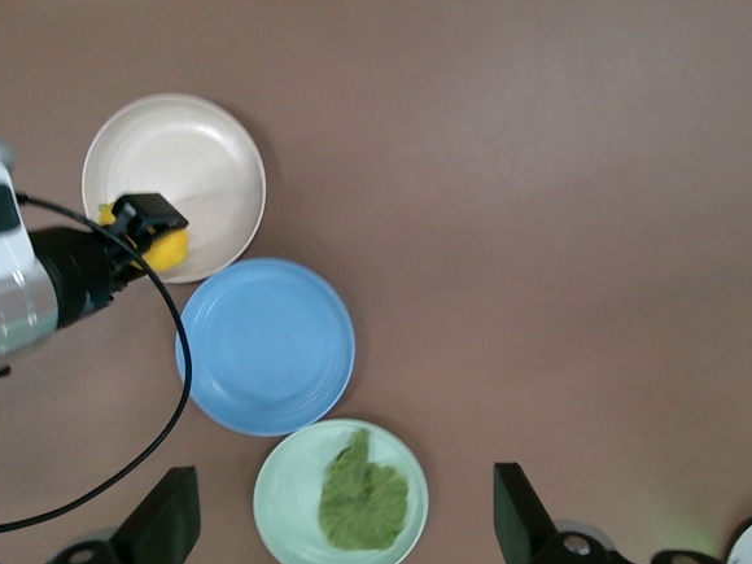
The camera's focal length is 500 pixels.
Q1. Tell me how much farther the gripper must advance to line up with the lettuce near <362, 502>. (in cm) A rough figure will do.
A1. About 38 centimeters.

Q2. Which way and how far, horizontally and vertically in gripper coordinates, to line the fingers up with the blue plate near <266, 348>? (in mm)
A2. Left: 117 millimeters, then down: 55 millimeters.

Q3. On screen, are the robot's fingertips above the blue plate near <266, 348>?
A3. No.

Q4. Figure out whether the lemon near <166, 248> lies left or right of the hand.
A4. Left.

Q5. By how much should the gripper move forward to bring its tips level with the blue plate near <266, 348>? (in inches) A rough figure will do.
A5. About 16 inches.

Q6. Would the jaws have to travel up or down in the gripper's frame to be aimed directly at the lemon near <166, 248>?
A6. Up.

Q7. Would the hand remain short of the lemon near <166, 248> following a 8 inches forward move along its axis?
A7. Yes.

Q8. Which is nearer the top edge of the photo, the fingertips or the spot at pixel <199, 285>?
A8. The spot at pixel <199, 285>.

